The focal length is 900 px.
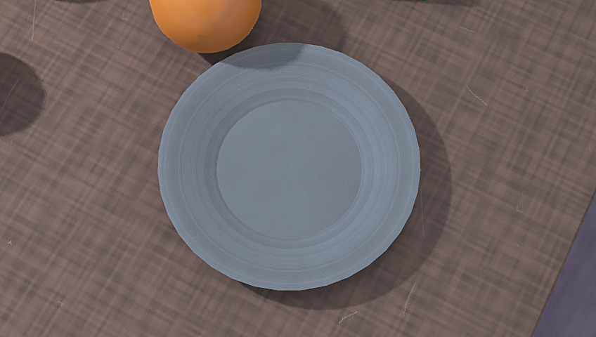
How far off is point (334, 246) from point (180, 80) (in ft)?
0.536

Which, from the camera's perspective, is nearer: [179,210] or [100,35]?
[179,210]

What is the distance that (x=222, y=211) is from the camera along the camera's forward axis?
597 mm

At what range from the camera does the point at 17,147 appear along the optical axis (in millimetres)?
618

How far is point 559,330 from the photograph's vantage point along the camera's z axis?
0.781 meters

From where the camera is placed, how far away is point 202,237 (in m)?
0.581

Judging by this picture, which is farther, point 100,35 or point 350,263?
point 100,35

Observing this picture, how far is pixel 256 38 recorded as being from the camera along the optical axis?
2.117 feet

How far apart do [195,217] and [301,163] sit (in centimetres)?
8.1

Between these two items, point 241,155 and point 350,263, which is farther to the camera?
point 241,155

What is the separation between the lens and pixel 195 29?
589mm

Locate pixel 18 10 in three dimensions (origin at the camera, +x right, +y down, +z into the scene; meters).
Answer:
(-0.203, -0.115, 0.652)

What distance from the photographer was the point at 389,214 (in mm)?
588

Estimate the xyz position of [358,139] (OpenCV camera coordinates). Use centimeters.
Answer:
(4.2, -2.0, 61.5)

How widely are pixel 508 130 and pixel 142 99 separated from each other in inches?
10.08

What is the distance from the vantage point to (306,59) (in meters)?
0.623

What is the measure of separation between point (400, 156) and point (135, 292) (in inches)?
7.70
